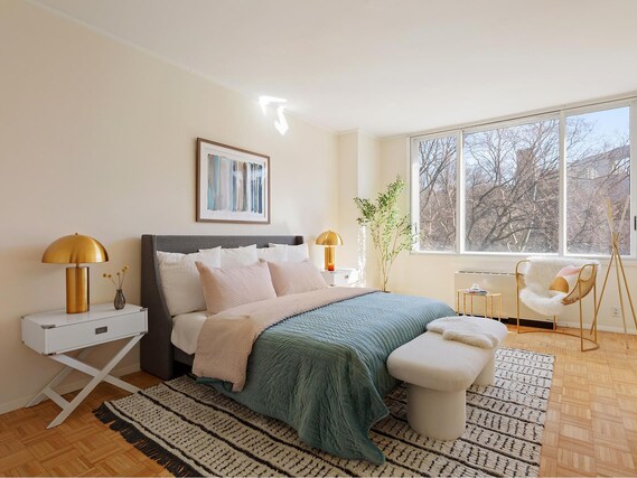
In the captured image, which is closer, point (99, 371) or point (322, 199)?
point (99, 371)

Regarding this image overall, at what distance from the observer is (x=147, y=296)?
2.92 metres

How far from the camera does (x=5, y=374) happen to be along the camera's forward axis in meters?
2.30

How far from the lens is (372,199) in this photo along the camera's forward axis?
569 centimetres

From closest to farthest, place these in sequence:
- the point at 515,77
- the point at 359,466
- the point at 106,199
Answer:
the point at 359,466
the point at 106,199
the point at 515,77

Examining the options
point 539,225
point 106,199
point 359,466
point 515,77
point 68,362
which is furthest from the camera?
point 539,225

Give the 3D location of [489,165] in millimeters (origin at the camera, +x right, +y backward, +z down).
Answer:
(2378, -5092, -1026)

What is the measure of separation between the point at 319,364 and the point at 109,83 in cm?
265

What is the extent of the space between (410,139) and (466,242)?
5.87 feet

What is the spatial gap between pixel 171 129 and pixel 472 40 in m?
2.66

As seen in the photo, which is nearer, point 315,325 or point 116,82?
point 315,325

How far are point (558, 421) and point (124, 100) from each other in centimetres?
382

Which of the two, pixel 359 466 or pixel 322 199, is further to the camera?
pixel 322 199

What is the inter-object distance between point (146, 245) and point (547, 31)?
3.60 meters

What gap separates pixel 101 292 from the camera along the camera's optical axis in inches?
109

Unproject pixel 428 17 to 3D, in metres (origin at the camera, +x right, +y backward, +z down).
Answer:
(0.79, -2.65, -1.61)

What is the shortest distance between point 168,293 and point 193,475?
1451 mm

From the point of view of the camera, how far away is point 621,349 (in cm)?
360

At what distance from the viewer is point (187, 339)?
104 inches

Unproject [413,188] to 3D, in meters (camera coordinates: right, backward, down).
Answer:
(1.48, -5.68, -0.78)

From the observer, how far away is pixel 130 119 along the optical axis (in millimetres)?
2948

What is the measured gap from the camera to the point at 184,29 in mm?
2750

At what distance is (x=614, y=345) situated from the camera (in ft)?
12.3
